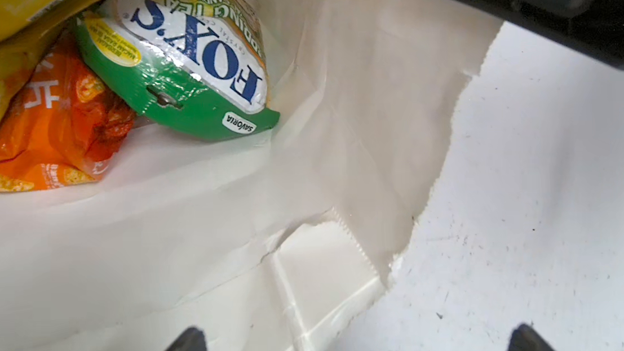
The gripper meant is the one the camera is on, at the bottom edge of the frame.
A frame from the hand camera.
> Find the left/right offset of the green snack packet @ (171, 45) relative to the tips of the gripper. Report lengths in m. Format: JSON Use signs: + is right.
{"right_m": -0.093}
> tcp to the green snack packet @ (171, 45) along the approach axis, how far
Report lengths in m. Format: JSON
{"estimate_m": 0.127}
